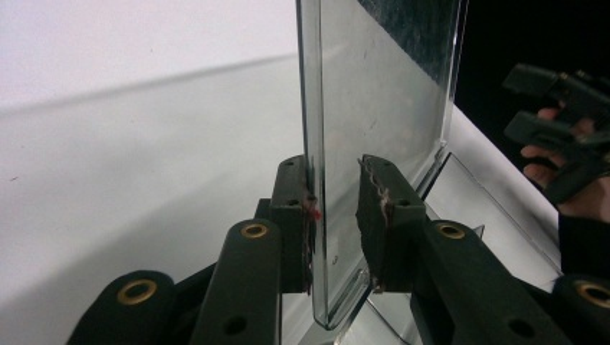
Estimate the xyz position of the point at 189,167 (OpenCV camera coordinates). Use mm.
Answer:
(-60, -3, 160)

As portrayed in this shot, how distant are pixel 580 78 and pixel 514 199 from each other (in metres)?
0.141

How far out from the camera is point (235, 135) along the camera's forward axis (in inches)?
7.43

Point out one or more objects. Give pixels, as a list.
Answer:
- lid (389, 79)

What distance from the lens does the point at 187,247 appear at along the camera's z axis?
5.47 inches

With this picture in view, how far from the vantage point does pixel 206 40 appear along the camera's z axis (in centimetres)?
22.3

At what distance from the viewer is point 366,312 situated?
168 mm

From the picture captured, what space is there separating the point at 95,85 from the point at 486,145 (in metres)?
0.430

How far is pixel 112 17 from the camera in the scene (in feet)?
0.616

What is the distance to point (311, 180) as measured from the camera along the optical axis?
0.088 metres

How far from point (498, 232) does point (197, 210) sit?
28.4cm

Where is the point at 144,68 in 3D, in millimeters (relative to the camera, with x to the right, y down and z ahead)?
(-93, -61, 180)

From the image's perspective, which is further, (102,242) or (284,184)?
(102,242)

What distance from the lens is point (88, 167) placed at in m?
0.135

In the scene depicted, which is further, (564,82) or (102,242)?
(564,82)

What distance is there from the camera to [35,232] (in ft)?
0.372

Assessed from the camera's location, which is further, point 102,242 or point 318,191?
point 102,242
